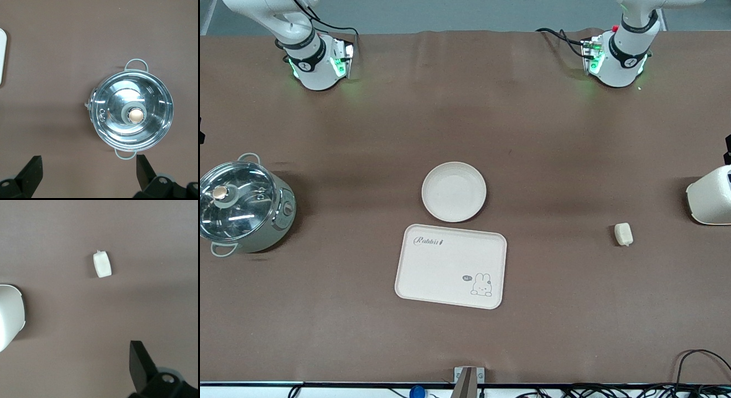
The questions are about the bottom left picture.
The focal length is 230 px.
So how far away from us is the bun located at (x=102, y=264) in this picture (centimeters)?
56.8 centimetres
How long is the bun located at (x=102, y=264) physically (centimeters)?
6.9 centimetres
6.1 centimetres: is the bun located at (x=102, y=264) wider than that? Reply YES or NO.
NO
